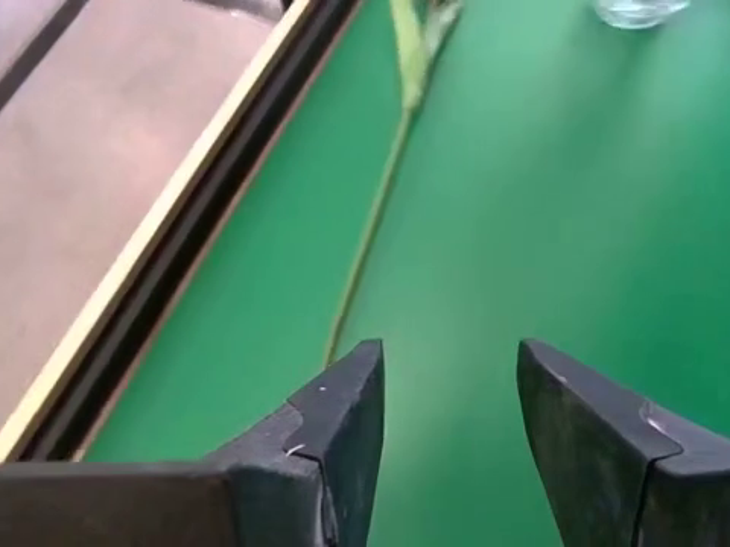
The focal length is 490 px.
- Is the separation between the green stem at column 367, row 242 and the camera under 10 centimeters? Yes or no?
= no
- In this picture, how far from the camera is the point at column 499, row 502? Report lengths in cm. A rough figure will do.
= 24
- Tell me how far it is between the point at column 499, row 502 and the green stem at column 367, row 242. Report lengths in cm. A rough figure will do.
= 16
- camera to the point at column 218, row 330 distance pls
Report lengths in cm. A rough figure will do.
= 29
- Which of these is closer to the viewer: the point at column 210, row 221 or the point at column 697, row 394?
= point at column 697, row 394
